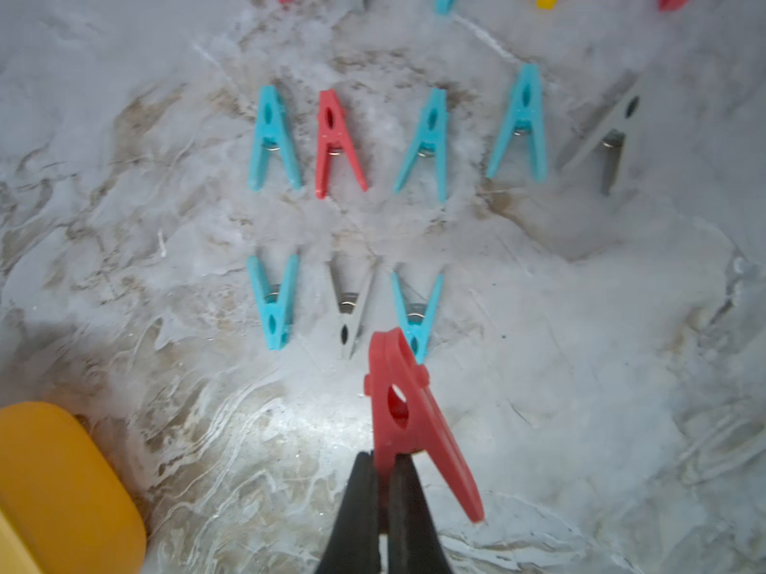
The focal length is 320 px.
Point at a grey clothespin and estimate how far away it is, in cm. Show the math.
Pixel: (616, 134)
Edge pixels: (598, 123), (634, 153)
Apparent size = sqrt((634 - 598)**2 + (153 - 123)**2) = 47 px
Actual size ~ 2.4 cm
Distance from the camera = focal length * actual size / apparent size = 320 * 2.4 / 47 = 16.3 cm
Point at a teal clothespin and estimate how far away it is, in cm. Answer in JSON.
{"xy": [523, 120], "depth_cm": 17.1}
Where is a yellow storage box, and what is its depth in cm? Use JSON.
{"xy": [32, 505], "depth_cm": 17.7}
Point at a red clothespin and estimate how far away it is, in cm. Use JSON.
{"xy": [399, 439], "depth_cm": 8.4}
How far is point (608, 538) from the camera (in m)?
0.20
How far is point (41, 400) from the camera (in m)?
0.23
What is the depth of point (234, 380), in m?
0.21
